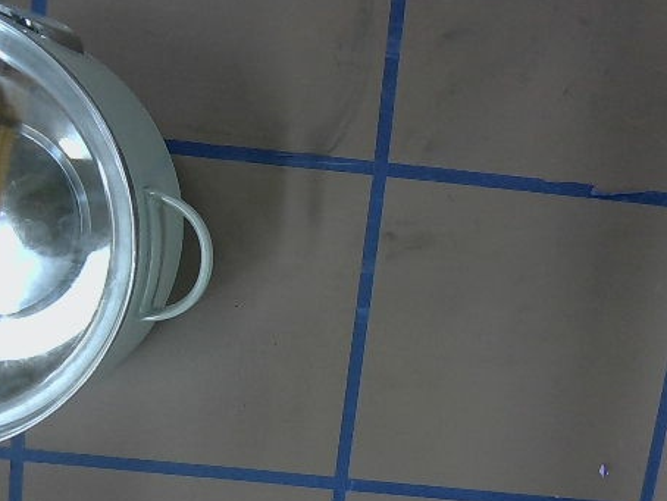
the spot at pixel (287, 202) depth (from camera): 48.2cm
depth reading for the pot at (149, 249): 36.4cm
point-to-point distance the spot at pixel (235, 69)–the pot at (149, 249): 16.6cm
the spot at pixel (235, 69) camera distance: 47.1cm
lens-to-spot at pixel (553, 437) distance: 51.0cm
